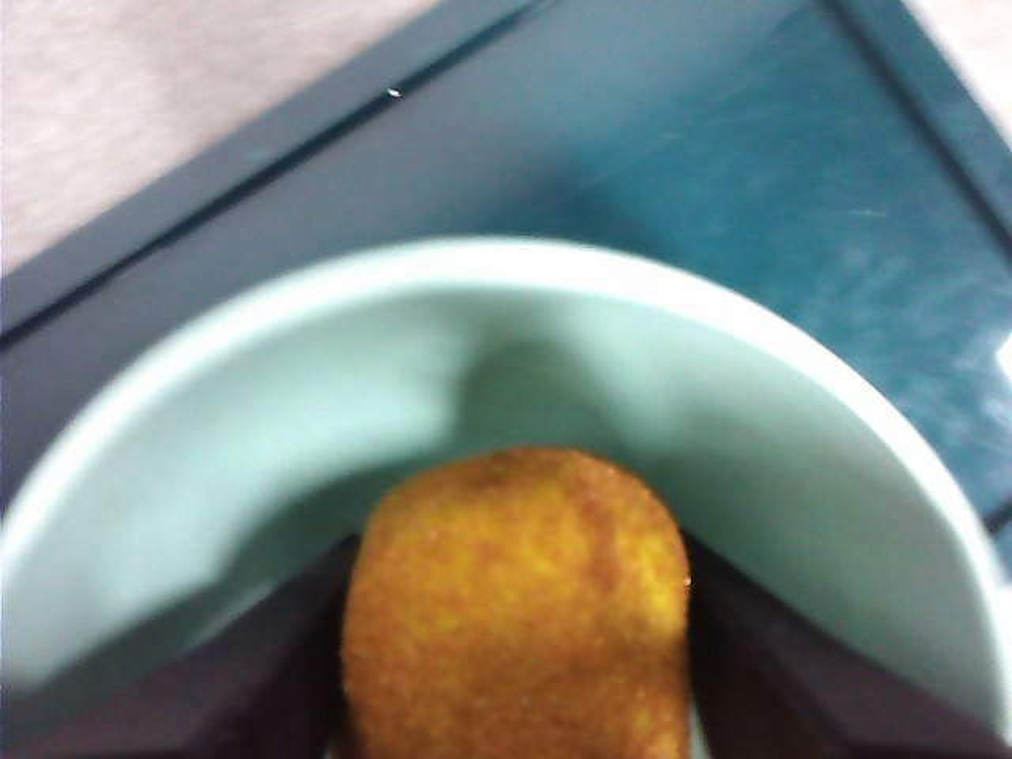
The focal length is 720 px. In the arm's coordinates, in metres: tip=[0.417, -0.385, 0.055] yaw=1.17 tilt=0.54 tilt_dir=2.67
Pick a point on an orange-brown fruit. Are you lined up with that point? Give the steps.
Orange-brown fruit: at (514, 584)
Spot straight below the gripper: (523, 553)
Offset right in the picture ≈ -0.002 m
Offset up in the picture ≈ -0.002 m
Picture right, in the arm's axes = (cos(yaw), sin(yaw)) = (cos(1.17), sin(1.17)) = (0.390, 0.921)
Picture up, in the arm's axes = (-sin(yaw), cos(yaw)) = (-0.921, 0.390)
Move = offset right · picture right + offset up · picture up = -0.002 · (0.390, 0.921) + (-0.002) · (-0.921, 0.390) = (0.001, -0.003) m
Target = tip + move = (0.417, -0.385) + (0.001, -0.003) = (0.418, -0.388) m
Distance to move = √(0.001² + (-0.003)²) = 0.003 m
Lined up (within 0.02 m)? 0.003 < 0.02, so yes
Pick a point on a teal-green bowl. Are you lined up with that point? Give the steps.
Teal-green bowl: at (190, 396)
Spot straight below the gripper: (523, 553)
Offset right in the picture ≈ -0.048 m
Offset up in the picture ≈ 0.023 m
Picture right, in the arm's axes = (cos(yaw), sin(yaw)) = (cos(1.17), sin(1.17)) = (0.390, 0.921)
Picture up, in the arm's axes = (-sin(yaw), cos(yaw)) = (-0.921, 0.390)
Move = offset right · picture right + offset up · picture up = -0.048 · (0.390, 0.921) + 0.023 · (-0.921, 0.390) = (-0.040, -0.035) m
Target = tip + move = (0.417, -0.385) + (-0.040, -0.035) = (0.377, -0.420) m
Distance to move = √((-0.040)² + (-0.035)²) = 0.053 m
Lined up (within 0.02 m)? 0.053 ≥ 0.02, so no
